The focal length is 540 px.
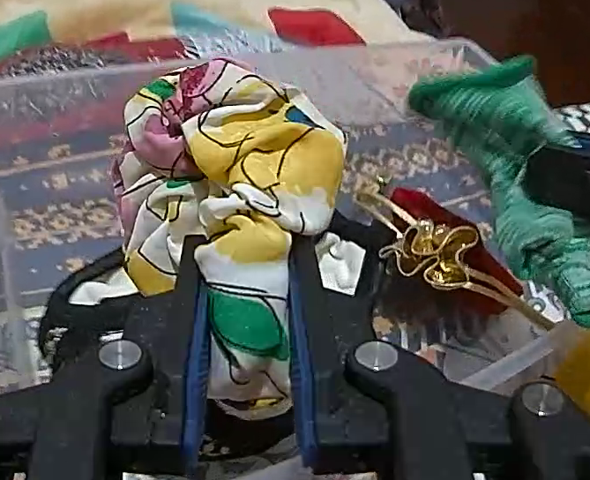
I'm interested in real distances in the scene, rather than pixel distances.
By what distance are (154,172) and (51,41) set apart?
1.187 ft

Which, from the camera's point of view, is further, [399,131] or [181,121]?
[399,131]

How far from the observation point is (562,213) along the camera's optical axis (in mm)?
147

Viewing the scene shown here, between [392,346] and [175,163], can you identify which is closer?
[392,346]

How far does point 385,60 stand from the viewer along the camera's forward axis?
0.253 meters

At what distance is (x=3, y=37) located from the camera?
16.38 inches

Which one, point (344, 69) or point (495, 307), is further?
point (344, 69)

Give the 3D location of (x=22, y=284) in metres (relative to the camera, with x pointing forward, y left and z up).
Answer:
(0.205, 0.111, -0.023)

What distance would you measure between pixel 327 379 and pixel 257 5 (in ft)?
1.698

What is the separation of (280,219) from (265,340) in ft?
0.083

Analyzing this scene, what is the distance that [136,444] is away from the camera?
7.2 cm

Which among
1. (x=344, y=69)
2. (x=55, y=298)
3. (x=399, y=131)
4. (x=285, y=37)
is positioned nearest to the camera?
(x=55, y=298)

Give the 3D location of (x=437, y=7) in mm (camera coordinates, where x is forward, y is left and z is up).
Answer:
(1481, -443, 677)

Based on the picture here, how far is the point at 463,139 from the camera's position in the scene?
182mm

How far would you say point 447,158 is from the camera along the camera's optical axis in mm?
312

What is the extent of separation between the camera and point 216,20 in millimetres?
427

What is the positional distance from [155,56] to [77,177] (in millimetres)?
148

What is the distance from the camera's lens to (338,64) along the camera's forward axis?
0.787 feet

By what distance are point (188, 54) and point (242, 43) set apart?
5.9 centimetres

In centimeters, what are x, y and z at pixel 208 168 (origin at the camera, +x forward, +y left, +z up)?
(11.7, 1.9, 1.5)

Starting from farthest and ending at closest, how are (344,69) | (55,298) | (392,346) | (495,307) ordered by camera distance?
(344,69)
(495,307)
(55,298)
(392,346)

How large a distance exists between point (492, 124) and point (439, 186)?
0.129 metres

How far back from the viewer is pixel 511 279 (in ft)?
0.690
